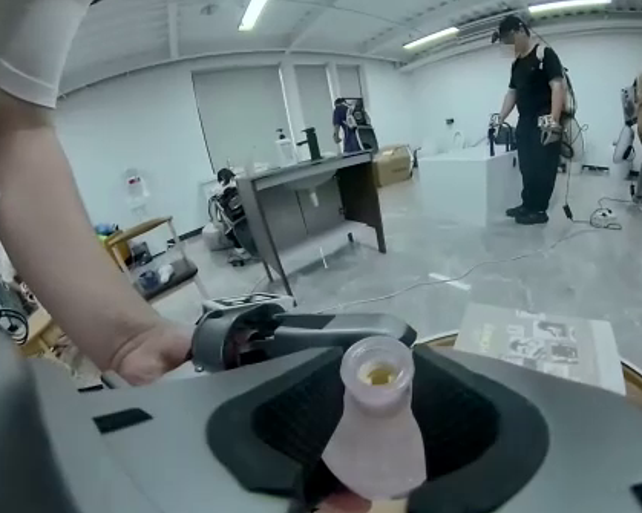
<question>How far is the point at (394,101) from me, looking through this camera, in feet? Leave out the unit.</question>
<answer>15.9</answer>
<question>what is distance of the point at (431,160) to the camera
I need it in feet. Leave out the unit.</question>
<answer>6.1</answer>
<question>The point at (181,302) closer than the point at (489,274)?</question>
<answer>no</answer>
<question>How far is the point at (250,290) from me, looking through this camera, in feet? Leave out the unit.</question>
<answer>6.0</answer>
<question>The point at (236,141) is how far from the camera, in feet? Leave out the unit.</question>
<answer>12.4</answer>
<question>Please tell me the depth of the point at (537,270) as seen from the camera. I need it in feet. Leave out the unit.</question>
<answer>3.3</answer>
